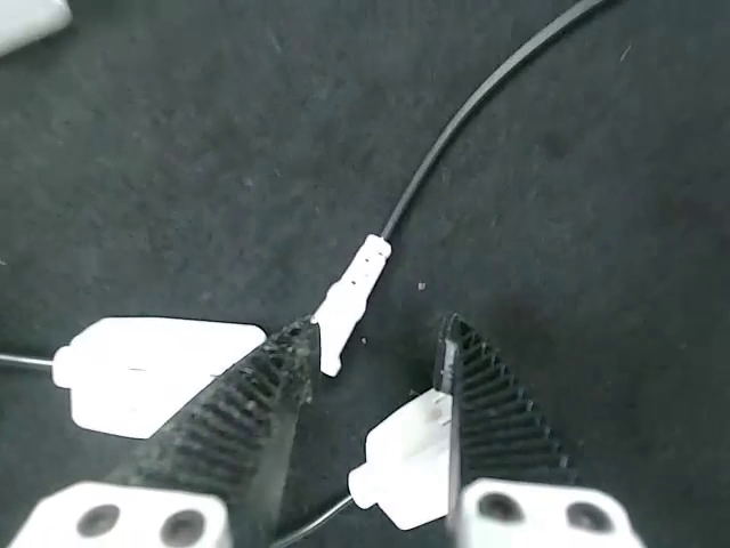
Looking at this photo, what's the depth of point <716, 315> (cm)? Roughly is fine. About 16 cm.
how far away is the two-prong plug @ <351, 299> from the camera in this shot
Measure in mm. I'd estimate 150 mm.
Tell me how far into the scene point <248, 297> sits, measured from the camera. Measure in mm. About 157 mm.
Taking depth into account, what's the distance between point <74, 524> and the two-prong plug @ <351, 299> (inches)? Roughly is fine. That's roughly 4 in.
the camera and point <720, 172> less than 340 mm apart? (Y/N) Y
